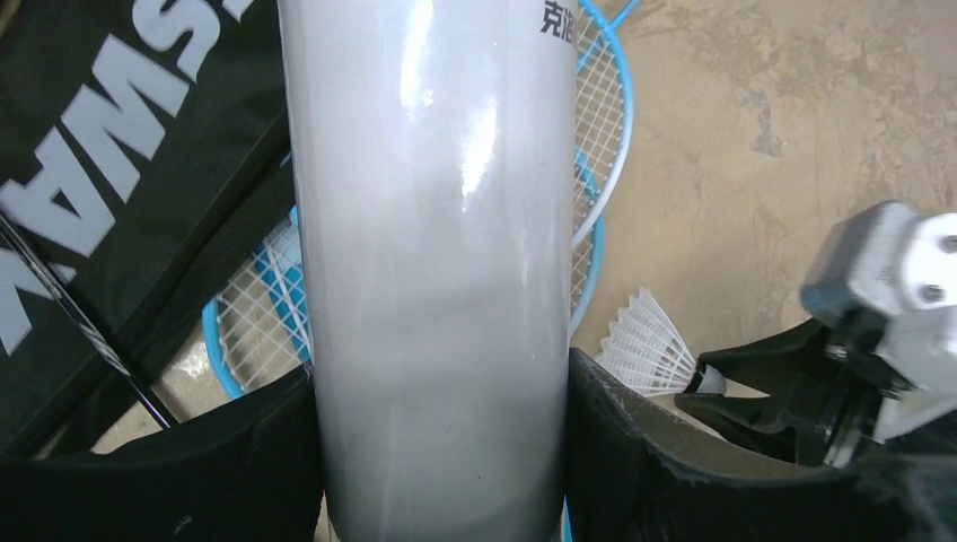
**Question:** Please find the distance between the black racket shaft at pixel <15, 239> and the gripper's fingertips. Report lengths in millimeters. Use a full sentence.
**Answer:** The black racket shaft at pixel <15, 239> is located 237 millimeters from the end effector's fingertips.

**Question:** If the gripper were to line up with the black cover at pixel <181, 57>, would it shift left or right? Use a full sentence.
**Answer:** In the photo, the black cover at pixel <181, 57> is found to the left of the gripper.

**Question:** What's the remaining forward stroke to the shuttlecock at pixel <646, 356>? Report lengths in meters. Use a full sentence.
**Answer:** Looking down the gripper's axis, the fingertips are behind the shuttlecock at pixel <646, 356> by 0.096 meters.

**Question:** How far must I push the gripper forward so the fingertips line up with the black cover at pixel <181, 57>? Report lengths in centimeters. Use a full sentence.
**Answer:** Along where the gripper points, the separation between its tips and the black cover at pixel <181, 57> is 17.3 centimeters.

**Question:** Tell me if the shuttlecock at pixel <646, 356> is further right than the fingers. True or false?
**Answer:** True.

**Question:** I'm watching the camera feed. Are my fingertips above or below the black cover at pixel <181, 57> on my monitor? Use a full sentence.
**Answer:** In the image, the fingertips are below the black cover at pixel <181, 57>.

